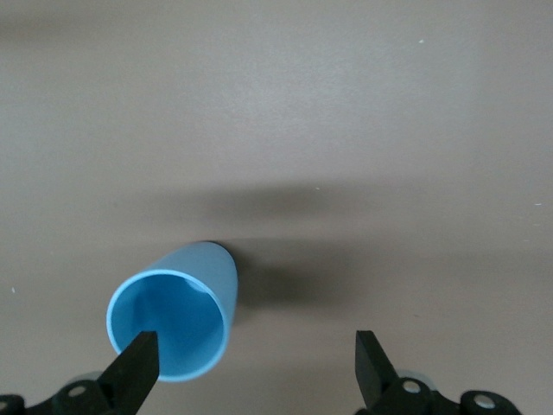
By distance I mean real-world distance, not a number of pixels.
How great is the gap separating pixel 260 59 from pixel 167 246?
18.7cm

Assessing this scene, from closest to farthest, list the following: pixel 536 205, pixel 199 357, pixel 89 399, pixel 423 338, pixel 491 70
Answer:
1. pixel 89 399
2. pixel 199 357
3. pixel 491 70
4. pixel 536 205
5. pixel 423 338

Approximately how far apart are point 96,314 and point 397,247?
0.995ft

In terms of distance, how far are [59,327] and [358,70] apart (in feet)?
1.246

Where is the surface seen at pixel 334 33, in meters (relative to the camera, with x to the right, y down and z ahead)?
(0.045, -0.143, 0.268)

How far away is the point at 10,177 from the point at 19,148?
3.0 cm

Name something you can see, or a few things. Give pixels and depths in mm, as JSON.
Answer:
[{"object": "blue cup", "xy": [177, 313], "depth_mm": 286}]

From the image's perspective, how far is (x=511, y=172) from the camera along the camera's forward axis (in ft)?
0.948

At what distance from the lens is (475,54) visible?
268 mm

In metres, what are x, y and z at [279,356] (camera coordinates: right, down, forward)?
(0.000, 0.148, 0.340)

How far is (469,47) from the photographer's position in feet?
0.875

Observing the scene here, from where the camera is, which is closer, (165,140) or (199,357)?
(199,357)

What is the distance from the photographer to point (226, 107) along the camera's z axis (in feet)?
0.933

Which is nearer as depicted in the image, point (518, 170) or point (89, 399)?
point (89, 399)

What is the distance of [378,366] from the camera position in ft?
0.385

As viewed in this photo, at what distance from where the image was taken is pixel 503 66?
269mm

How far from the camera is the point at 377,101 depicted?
27.9 cm

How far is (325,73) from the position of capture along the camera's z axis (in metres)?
0.275
